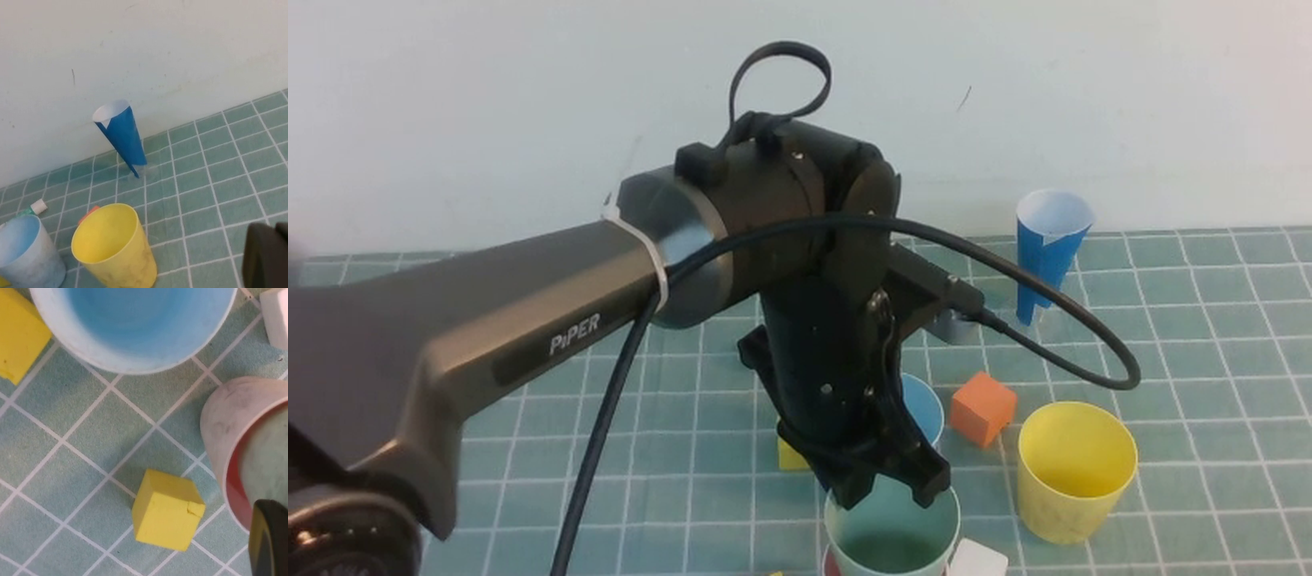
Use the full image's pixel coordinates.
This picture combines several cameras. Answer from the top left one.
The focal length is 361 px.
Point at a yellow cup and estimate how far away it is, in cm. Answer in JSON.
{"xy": [114, 246], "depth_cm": 42.5}
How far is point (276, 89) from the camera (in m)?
0.585
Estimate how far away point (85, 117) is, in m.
0.623
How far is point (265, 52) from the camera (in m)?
0.552
